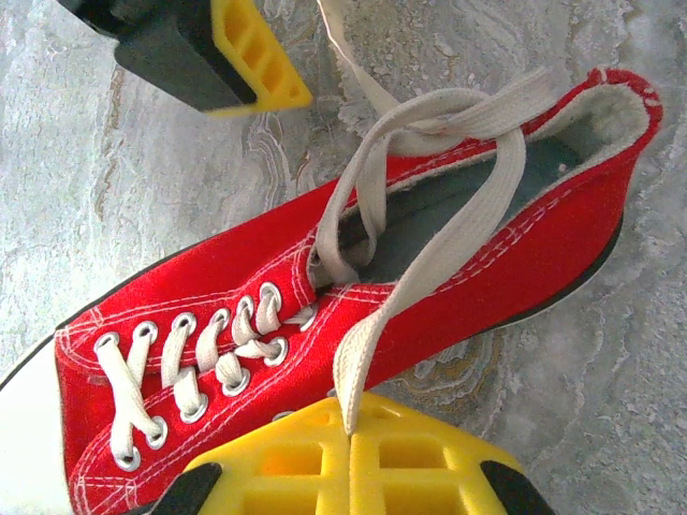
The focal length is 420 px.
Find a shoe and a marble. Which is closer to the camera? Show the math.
Shoe: at (449, 249), depth ≈ 8.9 cm
Marble: at (118, 176), depth ≈ 22.7 cm
Depths: 8.9 < 22.7
Closer: shoe
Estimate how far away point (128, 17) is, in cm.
12.7
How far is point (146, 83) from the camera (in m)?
0.24
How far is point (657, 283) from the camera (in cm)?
13.8
